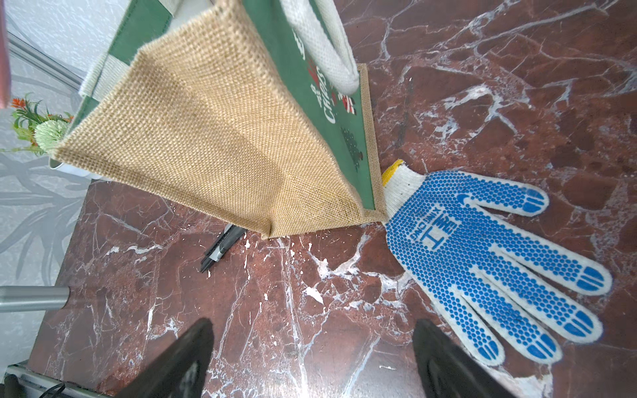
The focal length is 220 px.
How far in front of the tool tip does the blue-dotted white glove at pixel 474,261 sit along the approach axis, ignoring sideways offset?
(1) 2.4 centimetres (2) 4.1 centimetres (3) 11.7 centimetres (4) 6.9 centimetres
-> 3
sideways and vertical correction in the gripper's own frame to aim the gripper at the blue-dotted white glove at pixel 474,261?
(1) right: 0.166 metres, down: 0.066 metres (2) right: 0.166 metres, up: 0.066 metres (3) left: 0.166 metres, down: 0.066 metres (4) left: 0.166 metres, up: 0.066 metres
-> 1
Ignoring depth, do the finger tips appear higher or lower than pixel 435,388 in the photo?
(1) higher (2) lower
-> 1
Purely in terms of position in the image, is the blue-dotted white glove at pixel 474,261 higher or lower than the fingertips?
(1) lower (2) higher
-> 2
